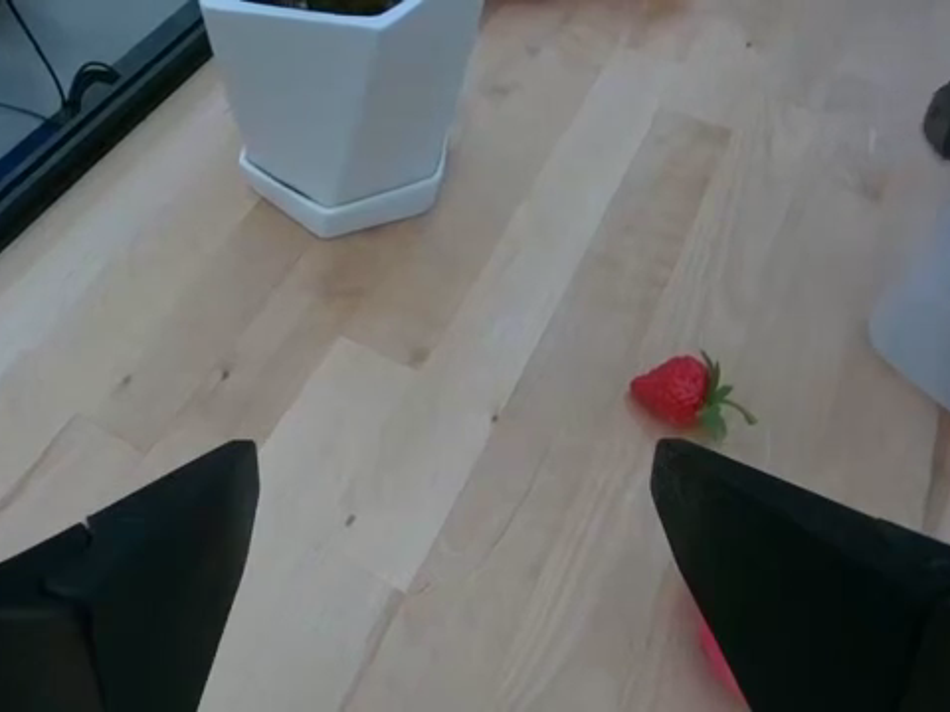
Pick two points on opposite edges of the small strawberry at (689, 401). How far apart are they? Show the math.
True size ~ 4.6 cm
Edge pixels: (663, 363), (716, 440)
Size in the image = sqrt((716 - 663)**2 + (440 - 363)**2) = 93 px
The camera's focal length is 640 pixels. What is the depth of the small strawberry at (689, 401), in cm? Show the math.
Distance from the camera = focal length * true size / size in the image = 640 * 4.6 / 93 = 31.7 cm
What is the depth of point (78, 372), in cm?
33.4
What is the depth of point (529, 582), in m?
0.277
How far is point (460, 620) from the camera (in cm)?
27.0
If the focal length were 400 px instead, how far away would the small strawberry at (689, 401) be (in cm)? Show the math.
Distance from the camera = focal length * true size / size in the image = 400 * 4.6 / 93 = 19.8 cm
